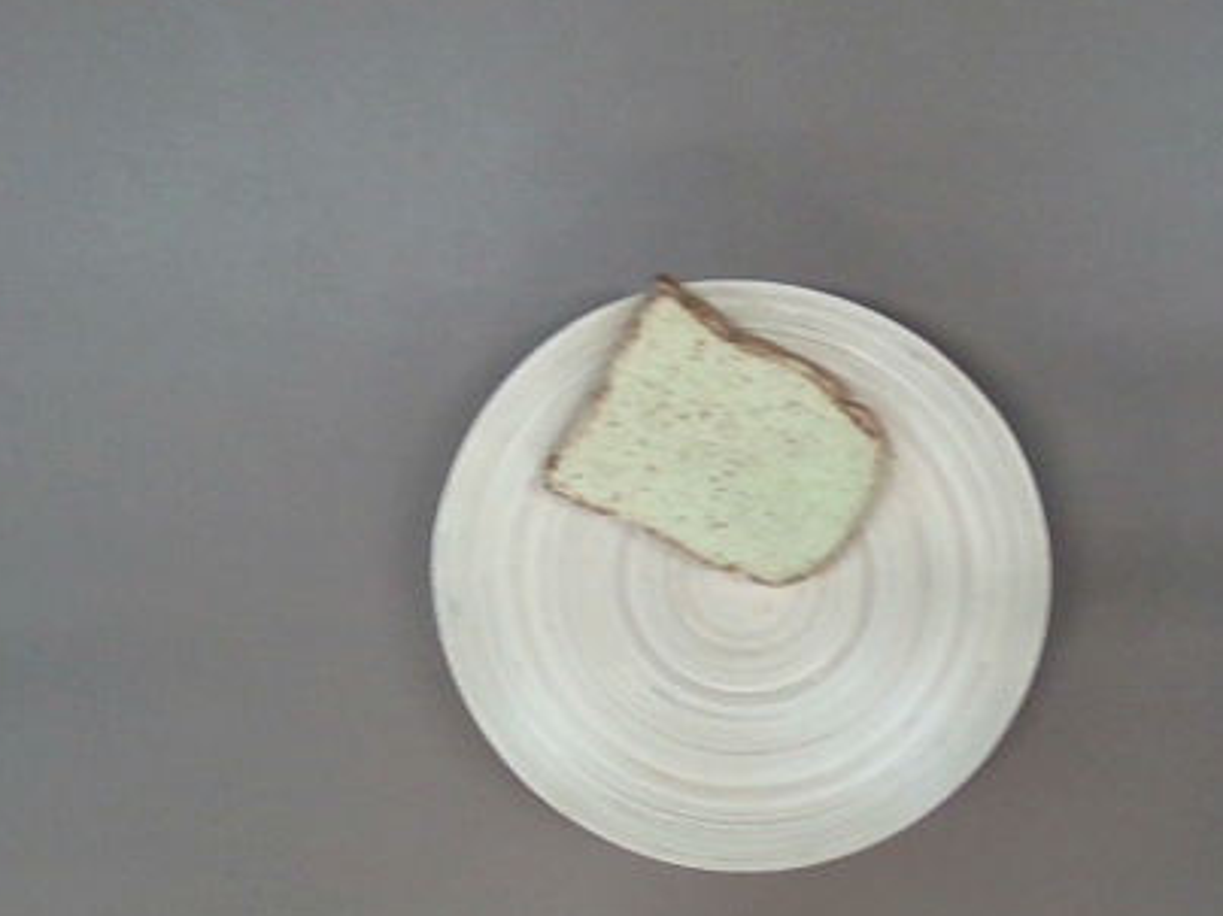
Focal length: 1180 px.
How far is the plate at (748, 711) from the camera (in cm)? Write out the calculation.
Actual size: about 30.3 cm
Opposite edges: (432, 576), (1048, 576)
Size in the image = 1048 - 432 = 616 px
Distance = focal length * actual size / size in the image = 1180 * 30.3 / 616 = 58.0 cm
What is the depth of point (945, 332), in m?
0.589
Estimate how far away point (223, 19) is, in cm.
54.7
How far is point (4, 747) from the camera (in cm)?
64.8
